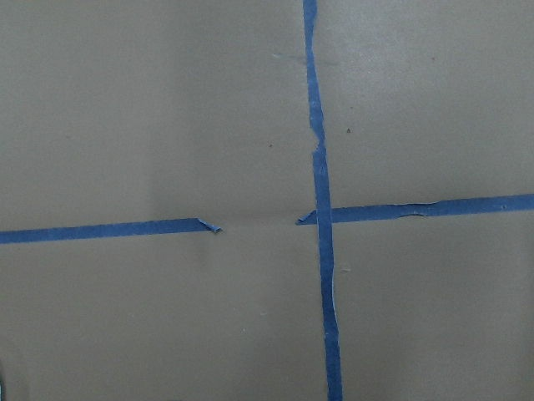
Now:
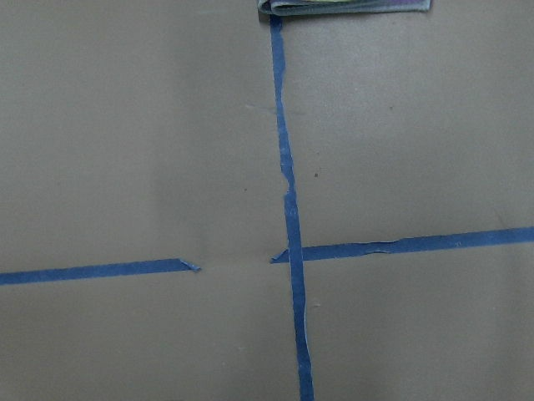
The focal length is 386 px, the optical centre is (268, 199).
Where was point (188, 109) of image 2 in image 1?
[209, 58]
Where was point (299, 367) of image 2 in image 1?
[326, 335]
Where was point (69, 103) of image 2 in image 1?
[80, 50]
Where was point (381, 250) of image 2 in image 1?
[418, 212]
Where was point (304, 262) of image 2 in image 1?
[334, 224]
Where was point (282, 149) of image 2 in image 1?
[312, 102]
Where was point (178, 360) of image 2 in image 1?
[195, 325]
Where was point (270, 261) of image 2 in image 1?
[297, 222]
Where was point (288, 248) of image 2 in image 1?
[316, 209]
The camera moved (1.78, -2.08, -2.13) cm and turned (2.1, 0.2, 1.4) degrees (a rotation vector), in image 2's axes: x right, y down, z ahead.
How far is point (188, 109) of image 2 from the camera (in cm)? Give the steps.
Match in image 1: (209, 58)
Lens distortion: small
Without the rotation = (209, 58) rotated by (-2.1, -0.2, -1.4) degrees = (205, 75)
Disparity in y = 75 − 109 = -34 px
Pixels from centre = 75 − 199 = -124 px
Depth = (focal length × move down − pixels from centre × move ahead) ÷ disparity = (386 × (-2.08) − (-124) × (-2.13)) ÷ (-34) = (-802.88 − 264.12) ÷ (-34) = -1067 ÷ (-34) = 31.4 cm
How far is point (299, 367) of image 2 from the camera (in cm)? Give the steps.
Match in image 1: (326, 335)
Lens distortion: small
Without the rotation = (326, 335) rotated by (-2.1, -0.2, -1.4) degrees = (329, 350)
Disparity in x = 329 − 299 = 30 px
Pixels from centre = 329 − 268 = 61 px
Depth = (focal length × move right − pixels from centre × move ahead) ÷ disparity = (386 × 1.78 − 61 × (-2.13)) ÷ 30 = (687.08 − (-129.93)) ÷ 30 = 817.01 ÷ 30 = 27.2 cm
